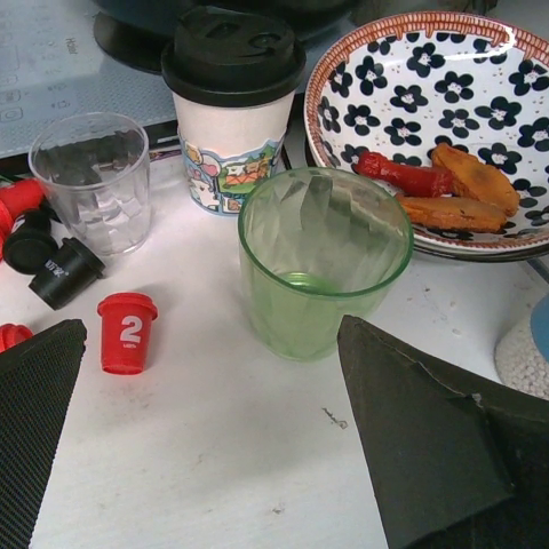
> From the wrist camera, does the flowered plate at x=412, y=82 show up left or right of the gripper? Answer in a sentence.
To reach the flowered plate at x=412, y=82, the hand has to go right.
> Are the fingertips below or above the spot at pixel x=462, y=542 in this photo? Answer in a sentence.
In the photo, the fingertips are above the spot at pixel x=462, y=542.
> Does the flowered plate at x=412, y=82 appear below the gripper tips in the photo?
No.
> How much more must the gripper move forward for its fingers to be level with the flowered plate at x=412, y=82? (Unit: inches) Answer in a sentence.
The flowered plate at x=412, y=82 lies ahead of the gripper tips, along the gripper axis, by 10.3in.
